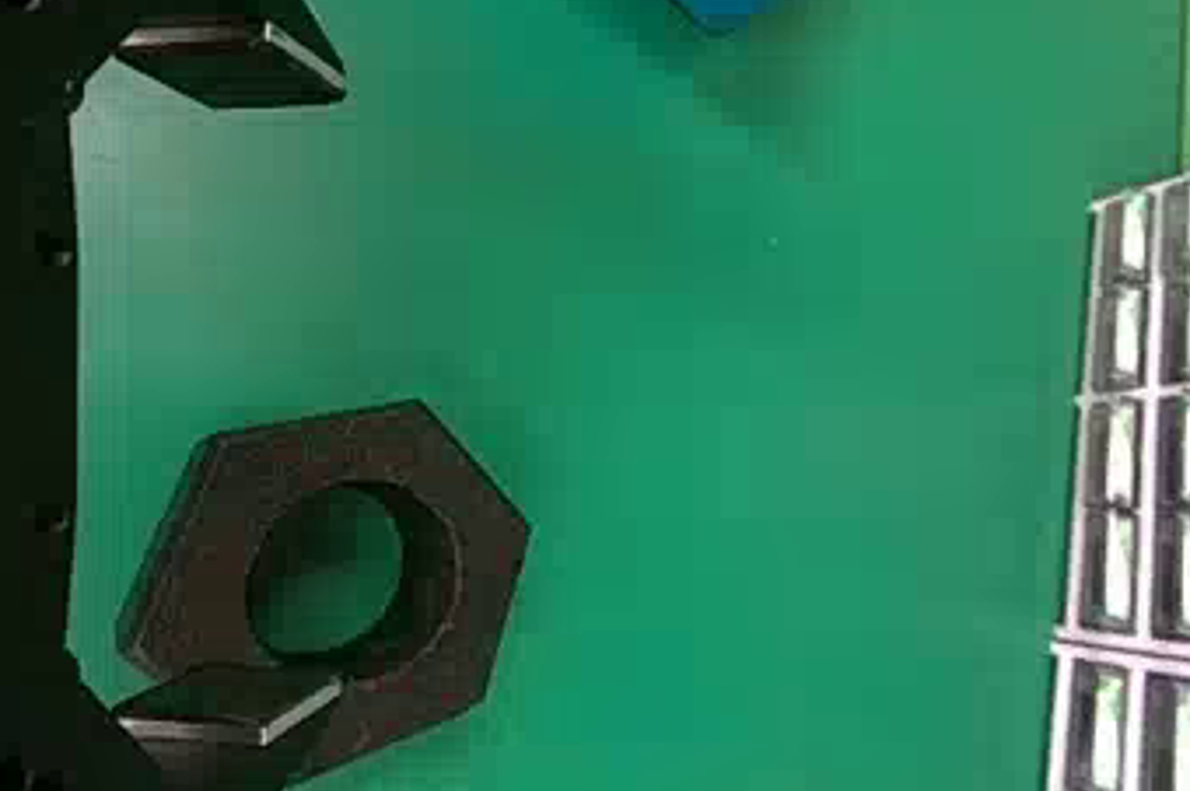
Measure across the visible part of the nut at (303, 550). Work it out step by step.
Physical size ≈ 9.0 cm
Opposite edges: (186, 474), (489, 671)
Apparent size = √((489 - 186)² + (671 - 474)²) = 361 px
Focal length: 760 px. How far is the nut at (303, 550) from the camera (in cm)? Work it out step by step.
Distance = focal length · physical size / apparent size = 760 · 9.0 / 361 = 18.9 cm
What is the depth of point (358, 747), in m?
0.19
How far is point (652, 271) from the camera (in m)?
0.32
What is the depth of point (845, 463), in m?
0.38
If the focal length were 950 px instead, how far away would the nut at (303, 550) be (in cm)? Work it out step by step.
Distance = focal length · physical size / apparent size = 950 · 9.0 / 361 = 23.7 cm
